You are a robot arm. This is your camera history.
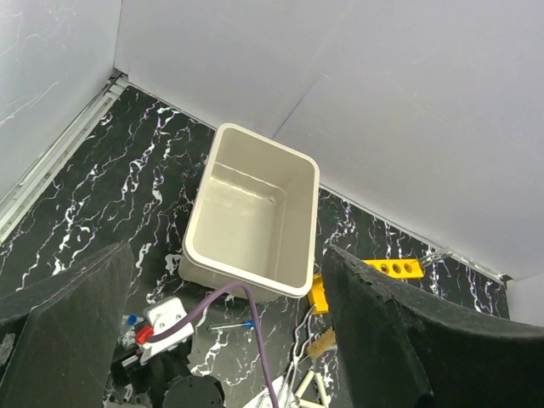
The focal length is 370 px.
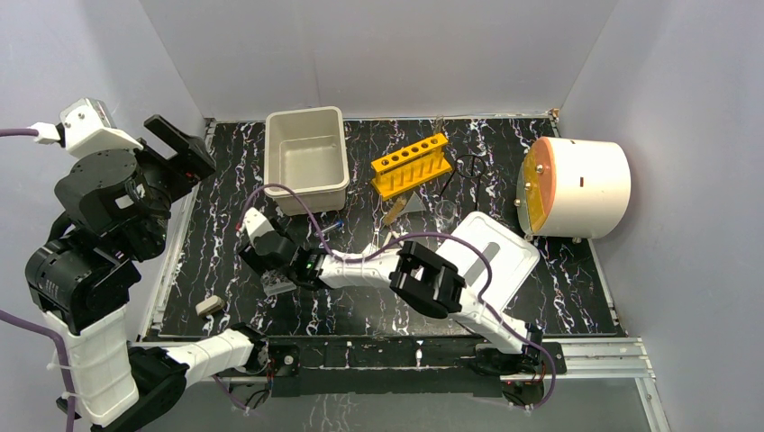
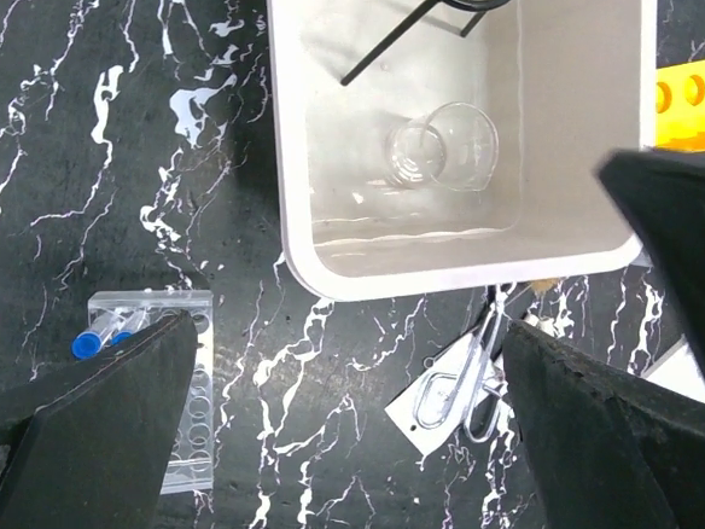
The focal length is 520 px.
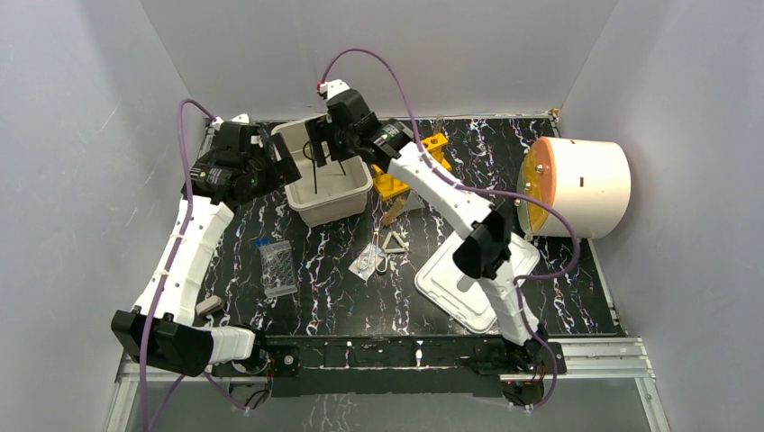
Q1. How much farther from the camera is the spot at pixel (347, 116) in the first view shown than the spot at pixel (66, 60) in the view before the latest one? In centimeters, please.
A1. 46.3 centimeters

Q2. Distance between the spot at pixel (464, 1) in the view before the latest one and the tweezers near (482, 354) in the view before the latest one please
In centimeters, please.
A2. 27.9 centimeters

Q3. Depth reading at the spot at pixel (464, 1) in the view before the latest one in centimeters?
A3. 27.0 centimeters

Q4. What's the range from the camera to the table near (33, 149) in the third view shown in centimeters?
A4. 33.1 centimeters

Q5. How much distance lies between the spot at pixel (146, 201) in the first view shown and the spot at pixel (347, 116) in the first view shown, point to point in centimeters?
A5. 44.8 centimeters

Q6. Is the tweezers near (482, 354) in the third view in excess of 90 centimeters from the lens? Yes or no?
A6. No

